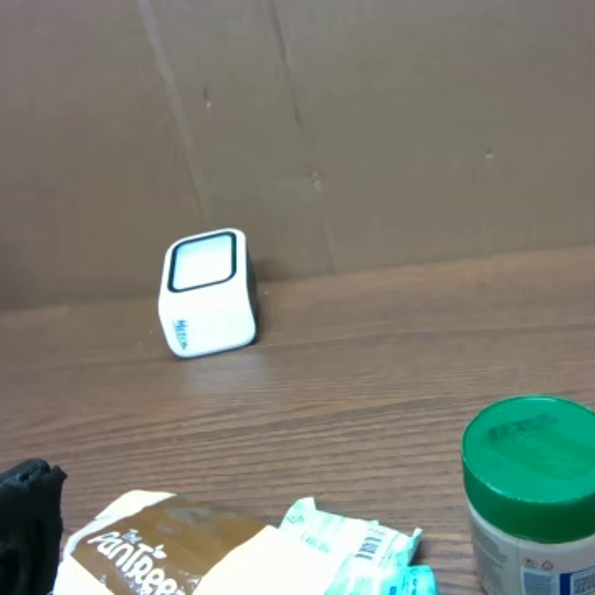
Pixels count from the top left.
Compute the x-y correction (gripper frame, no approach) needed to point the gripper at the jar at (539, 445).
right 8.4 cm, then down 8.2 cm
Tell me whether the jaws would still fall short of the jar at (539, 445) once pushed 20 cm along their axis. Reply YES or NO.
NO
